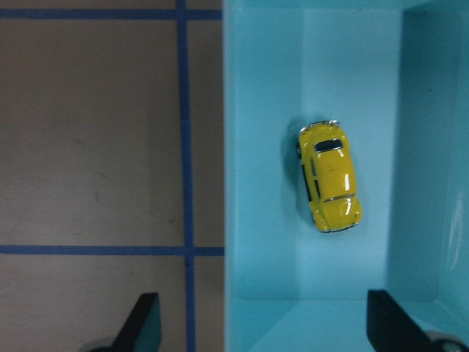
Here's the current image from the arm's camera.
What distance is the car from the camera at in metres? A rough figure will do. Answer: 0.31 m
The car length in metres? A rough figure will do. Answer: 0.11 m
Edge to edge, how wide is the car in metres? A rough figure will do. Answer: 0.04 m
